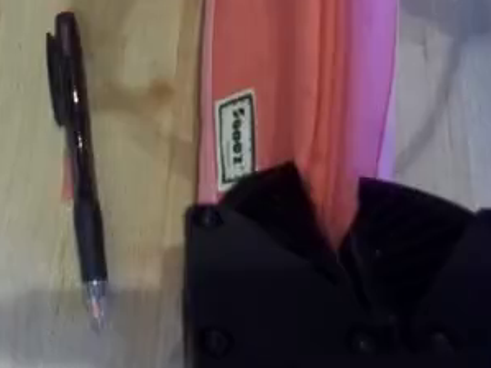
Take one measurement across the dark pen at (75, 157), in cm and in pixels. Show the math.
True span ~ 14.0 cm
Endpoints: (58, 14), (96, 319)
Apparent span = sqrt((96 - 58)**2 + (319 - 14)**2) = 307 px
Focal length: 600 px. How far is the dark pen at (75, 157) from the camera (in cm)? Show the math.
Depth = focal length * true span / apparent span = 600 * 14.0 / 307 = 27.4 cm
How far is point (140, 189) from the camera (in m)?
0.27
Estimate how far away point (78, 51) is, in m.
0.28
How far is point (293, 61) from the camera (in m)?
0.19
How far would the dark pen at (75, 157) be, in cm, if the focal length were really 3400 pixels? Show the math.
Depth = focal length * true span / apparent span = 3400 * 14.0 / 307 = 155.0 cm
